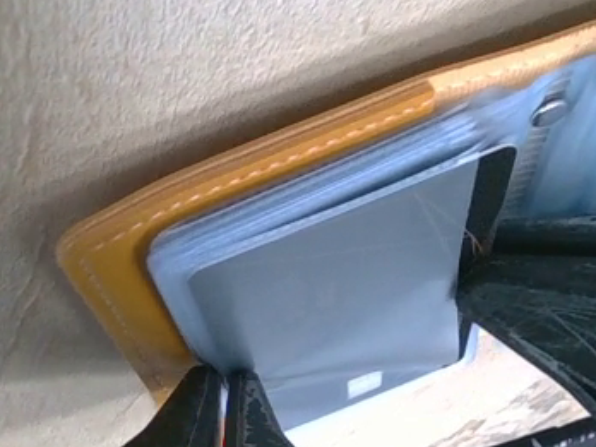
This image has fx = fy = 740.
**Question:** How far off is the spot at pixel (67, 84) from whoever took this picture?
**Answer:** 3.6 in

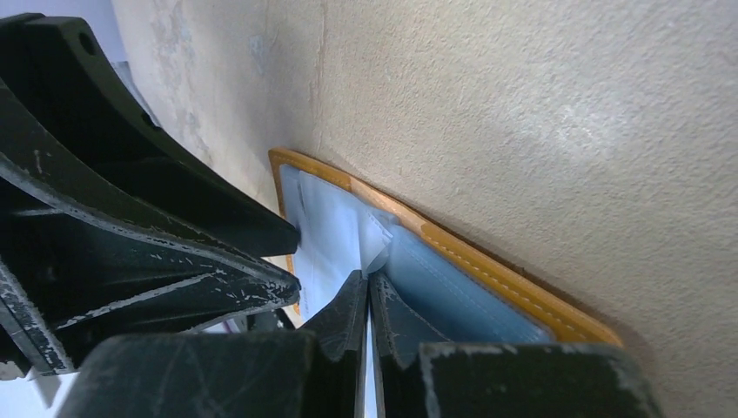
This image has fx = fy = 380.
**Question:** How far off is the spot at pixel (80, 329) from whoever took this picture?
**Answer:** 5.1 in

